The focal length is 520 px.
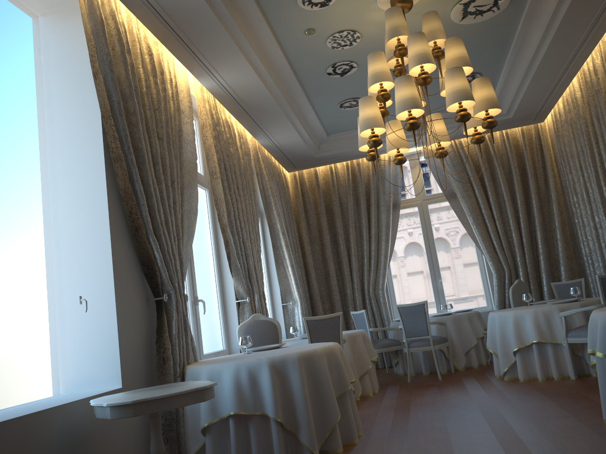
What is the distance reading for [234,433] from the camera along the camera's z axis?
13.3 ft

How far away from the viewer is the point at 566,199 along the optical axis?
31.5ft

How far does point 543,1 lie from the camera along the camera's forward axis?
601cm

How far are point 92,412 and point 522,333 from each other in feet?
16.2

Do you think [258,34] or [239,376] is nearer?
[239,376]

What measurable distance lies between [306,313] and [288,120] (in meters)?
3.50

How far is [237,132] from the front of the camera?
7920 millimetres

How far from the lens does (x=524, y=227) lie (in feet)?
31.3

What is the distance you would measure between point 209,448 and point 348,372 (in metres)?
1.38

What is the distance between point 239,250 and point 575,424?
423 cm

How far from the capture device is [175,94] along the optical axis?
19.1ft

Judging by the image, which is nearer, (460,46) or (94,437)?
(94,437)

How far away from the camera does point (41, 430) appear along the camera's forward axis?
3.13m

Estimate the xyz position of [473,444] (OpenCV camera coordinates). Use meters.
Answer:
(1.26, 1.61, 3.88)

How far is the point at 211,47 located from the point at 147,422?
378 centimetres

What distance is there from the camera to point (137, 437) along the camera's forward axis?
13.5ft

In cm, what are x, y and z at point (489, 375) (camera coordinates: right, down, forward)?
(250, 200, 706)

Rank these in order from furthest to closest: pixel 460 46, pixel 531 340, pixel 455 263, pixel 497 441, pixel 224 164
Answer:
1. pixel 455 263
2. pixel 224 164
3. pixel 531 340
4. pixel 460 46
5. pixel 497 441

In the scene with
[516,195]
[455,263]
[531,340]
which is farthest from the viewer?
[455,263]

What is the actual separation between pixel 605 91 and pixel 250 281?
217 inches

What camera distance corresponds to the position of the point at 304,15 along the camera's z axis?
18.8ft

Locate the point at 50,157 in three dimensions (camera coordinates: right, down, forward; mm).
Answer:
(-2143, -590, 4456)
